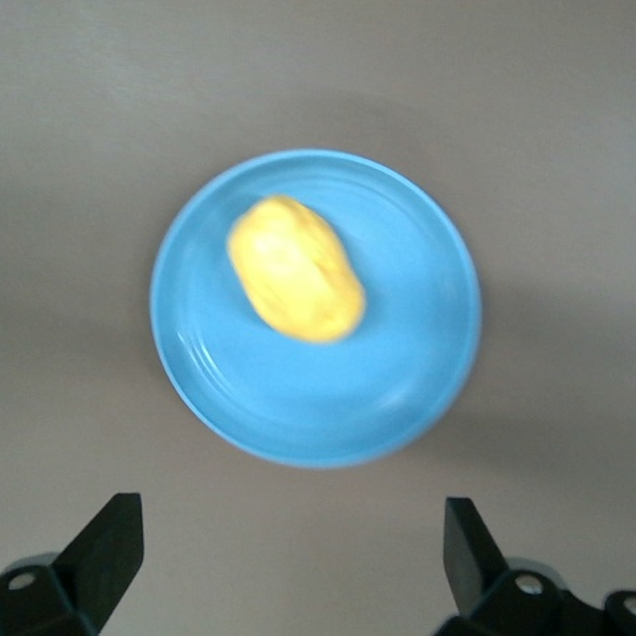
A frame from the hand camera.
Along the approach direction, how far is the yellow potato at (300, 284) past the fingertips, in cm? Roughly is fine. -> 13 cm
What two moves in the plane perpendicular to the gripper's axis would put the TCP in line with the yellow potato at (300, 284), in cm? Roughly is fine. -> Left: 1 cm; up: 7 cm
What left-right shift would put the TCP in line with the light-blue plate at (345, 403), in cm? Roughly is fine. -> Right: 2 cm
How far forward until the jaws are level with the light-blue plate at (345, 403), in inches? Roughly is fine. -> 7 in
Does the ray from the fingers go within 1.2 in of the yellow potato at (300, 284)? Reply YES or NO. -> NO
